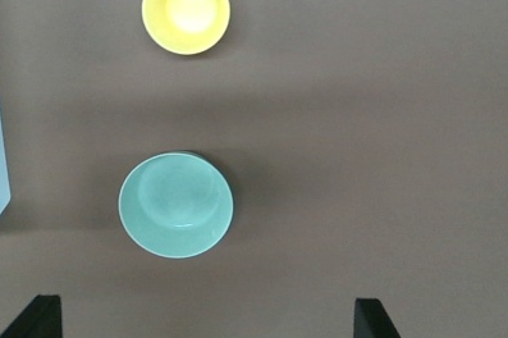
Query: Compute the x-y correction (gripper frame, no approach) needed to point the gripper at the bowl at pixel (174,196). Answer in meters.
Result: 0.068 metres left and 0.063 metres down
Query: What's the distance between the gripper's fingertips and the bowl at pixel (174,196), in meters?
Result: approximately 0.412 metres
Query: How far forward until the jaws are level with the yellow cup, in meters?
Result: approximately 0.364 metres
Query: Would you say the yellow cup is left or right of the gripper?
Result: left
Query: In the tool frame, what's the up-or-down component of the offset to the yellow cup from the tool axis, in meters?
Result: 0.149 metres up
